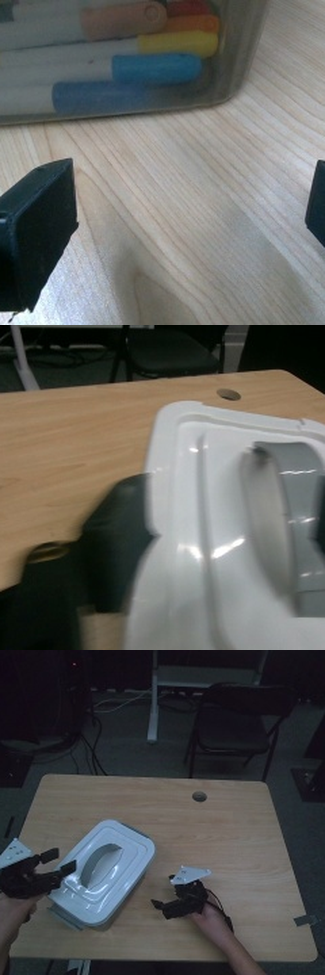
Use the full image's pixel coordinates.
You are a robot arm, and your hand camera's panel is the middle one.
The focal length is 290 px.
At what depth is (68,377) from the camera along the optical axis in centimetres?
175.6

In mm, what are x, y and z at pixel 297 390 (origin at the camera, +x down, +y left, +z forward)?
(-218, -301, 621)

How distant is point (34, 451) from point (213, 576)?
315 mm

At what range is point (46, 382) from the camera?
5.530 feet

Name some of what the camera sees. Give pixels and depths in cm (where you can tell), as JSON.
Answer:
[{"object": "lid", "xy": [210, 528], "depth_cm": 16.6}, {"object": "grey handle", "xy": [267, 512]}]

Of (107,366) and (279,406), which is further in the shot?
(107,366)

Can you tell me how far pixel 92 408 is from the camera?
0.47m

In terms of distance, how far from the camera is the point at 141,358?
1040 millimetres

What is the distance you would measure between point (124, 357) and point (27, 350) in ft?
3.63

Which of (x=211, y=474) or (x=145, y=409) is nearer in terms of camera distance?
(x=211, y=474)

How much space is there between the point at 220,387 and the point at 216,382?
22mm

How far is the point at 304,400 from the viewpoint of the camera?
0.59 metres

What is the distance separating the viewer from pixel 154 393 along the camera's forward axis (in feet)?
1.74

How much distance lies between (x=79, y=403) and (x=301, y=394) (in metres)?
0.46

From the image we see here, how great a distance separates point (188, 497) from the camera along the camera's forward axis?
0.18 m

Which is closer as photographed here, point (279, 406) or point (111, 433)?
point (111, 433)

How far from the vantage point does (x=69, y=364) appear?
1862mm

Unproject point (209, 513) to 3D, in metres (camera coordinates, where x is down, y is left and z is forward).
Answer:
(0.016, -0.028, 0.173)
